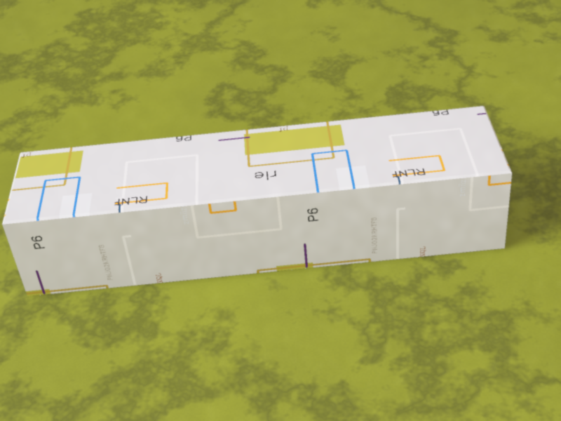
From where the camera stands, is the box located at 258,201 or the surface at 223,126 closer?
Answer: The box located at 258,201
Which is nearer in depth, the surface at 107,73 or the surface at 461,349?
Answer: The surface at 461,349
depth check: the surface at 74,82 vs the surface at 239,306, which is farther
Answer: The surface at 74,82
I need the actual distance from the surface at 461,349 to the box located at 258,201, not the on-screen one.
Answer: 9.2 centimeters
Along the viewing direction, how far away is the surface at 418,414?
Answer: 31.9 centimeters
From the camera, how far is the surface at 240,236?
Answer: 36.4 centimeters
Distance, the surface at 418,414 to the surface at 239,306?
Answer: 8.3 centimeters
